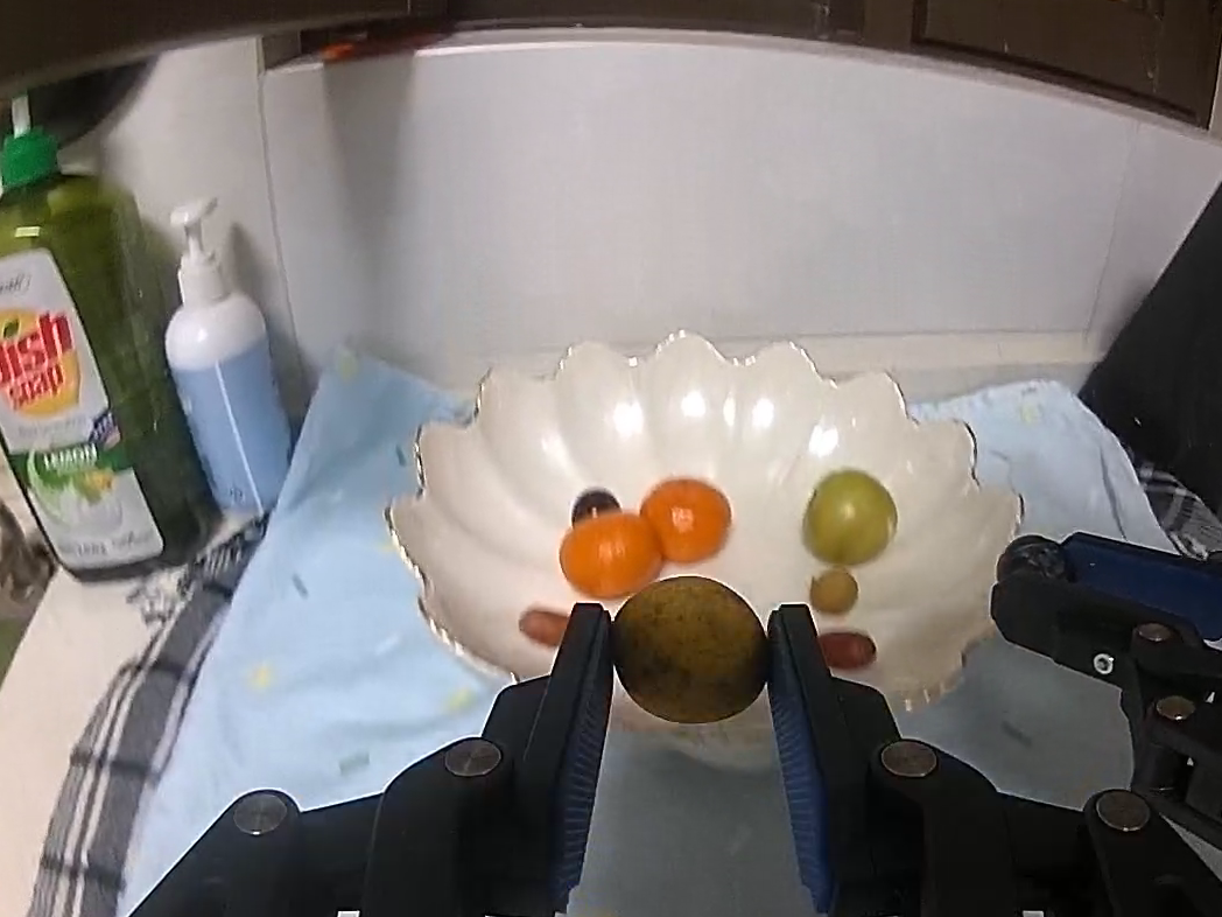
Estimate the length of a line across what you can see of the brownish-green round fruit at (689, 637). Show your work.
Real span ≈ 2.6 cm
Edges: (684, 575), (697, 722)
Apparent span = √((697 - 684)² + (722 - 575)²) = 148 px
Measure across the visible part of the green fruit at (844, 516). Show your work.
Real span ≈ 4.5 cm
Edges: (809, 499), (890, 540)
Apparent span = √((890 - 809)² + (540 - 499)²) = 91 px
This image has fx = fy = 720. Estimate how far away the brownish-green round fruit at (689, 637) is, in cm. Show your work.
Distance from the camera = focal length · real span / apparent span = 720 · 2.6 / 148 = 12.6 cm
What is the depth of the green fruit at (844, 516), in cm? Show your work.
Distance from the camera = focal length · real span / apparent span = 720 · 4.5 / 91 = 35.6 cm
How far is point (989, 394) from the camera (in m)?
0.489
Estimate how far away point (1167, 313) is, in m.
0.424
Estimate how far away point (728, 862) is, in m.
0.231
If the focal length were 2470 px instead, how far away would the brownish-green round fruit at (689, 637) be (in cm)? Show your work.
Distance from the camera = focal length · real span / apparent span = 2470 · 2.6 / 148 = 43.4 cm
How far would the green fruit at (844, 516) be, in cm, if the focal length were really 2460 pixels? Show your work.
Distance from the camera = focal length · real span / apparent span = 2460 · 4.5 / 91 = 121.6 cm
